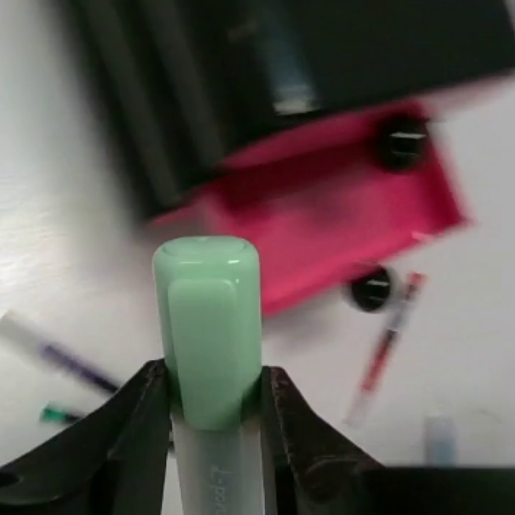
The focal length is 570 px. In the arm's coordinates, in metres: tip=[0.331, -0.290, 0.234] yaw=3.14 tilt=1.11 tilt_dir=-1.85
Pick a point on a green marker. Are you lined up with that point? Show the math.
Green marker: at (207, 278)
Where the gripper would land if lowered vertically: (216, 377)
Gap right in the image: about -0.014 m
Gap up in the image: about 0.020 m
Image right, in the arm's axes = (cos(yaw), sin(yaw)) = (cos(3.14), sin(3.14)) = (-1.000, 0.002)
Image up, in the arm's axes = (-sin(yaw), cos(yaw)) = (-0.002, -1.000)
Move = gap right * image right + gap up * image up = -0.014 * (-1.000, 0.002) + 0.020 * (-0.002, -1.000) = (0.014, -0.020) m
Target = tip + move = (0.331, -0.290) + (0.014, -0.020) = (0.345, -0.310) m
Length of the move = sqrt(0.014^2 + (-0.020)^2) = 0.024 m
Lined up (within 0.02 m)? 0.024 >= 0.02, so no
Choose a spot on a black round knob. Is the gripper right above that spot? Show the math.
Black round knob: at (402, 133)
Where the gripper would land if lowered vertically: (216, 377)
Gap right in the image: about 0.123 m
Gap up in the image: about 0.120 m
Image right, in the arm's axes = (cos(yaw), sin(yaw)) = (cos(3.14), sin(3.14)) = (-1.000, 0.002)
Image up, in the arm's axes = (-sin(yaw), cos(yaw)) = (-0.002, -1.000)
Move = gap right * image right + gap up * image up = 0.123 * (-1.000, 0.002) + 0.120 * (-0.002, -1.000) = (-0.123, -0.120) m
Target = tip + move = (0.331, -0.290) + (-0.123, -0.120) = (0.208, -0.410) m
Length of the move = sqrt((-0.123)^2 + (-0.120)^2) = 0.172 m
Lined up (within 0.02 m)? 0.172 >= 0.02, so no
